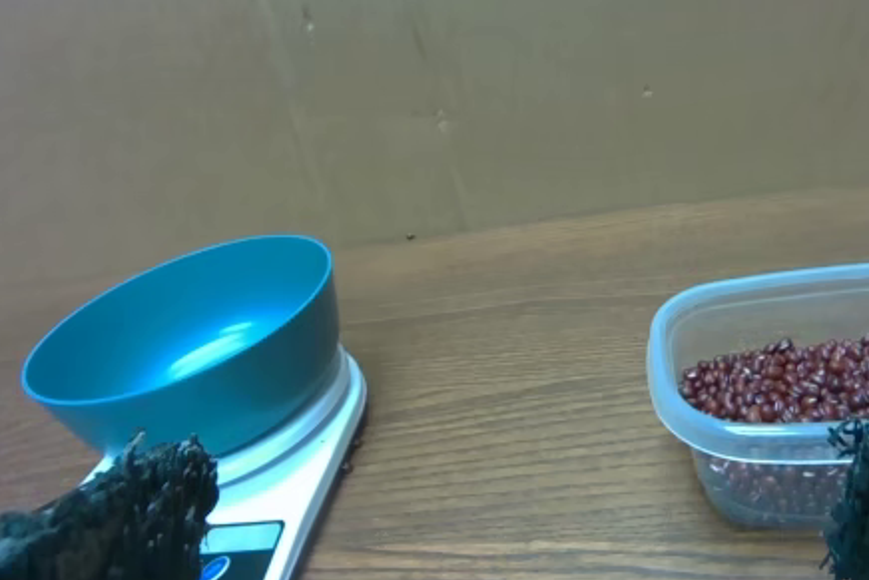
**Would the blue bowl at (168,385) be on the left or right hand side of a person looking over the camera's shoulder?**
left

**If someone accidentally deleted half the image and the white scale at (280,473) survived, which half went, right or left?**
right

